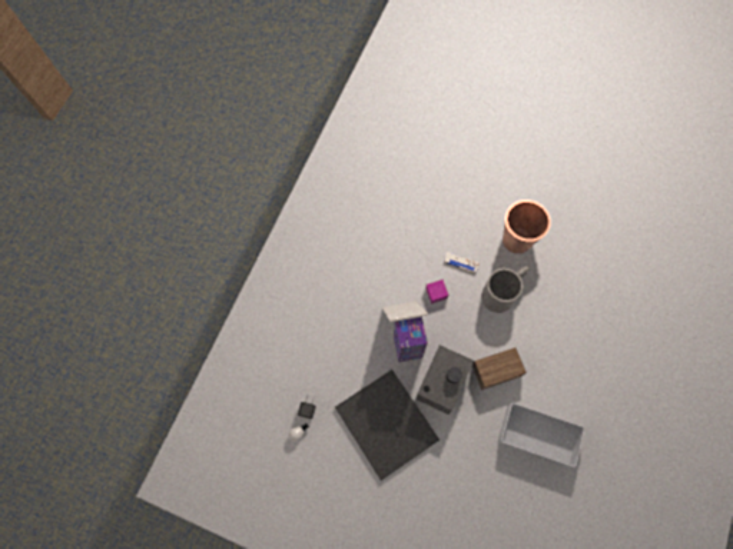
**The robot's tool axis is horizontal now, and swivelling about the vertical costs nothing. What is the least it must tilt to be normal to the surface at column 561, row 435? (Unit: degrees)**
90

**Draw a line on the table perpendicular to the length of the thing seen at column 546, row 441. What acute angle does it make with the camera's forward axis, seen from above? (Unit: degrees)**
19

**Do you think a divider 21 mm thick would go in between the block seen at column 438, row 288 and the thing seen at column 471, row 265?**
yes

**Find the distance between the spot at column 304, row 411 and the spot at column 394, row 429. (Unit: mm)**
171

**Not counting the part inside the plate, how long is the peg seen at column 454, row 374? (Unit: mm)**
21

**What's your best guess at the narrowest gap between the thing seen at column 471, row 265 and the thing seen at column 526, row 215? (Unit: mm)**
66

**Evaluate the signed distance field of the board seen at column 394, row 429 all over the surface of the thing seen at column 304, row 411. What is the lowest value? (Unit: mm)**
34

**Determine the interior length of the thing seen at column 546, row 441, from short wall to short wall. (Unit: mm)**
132

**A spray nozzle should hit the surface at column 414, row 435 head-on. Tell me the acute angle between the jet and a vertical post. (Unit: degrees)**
0

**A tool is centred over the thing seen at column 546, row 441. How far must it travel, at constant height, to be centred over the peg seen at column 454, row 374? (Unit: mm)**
188

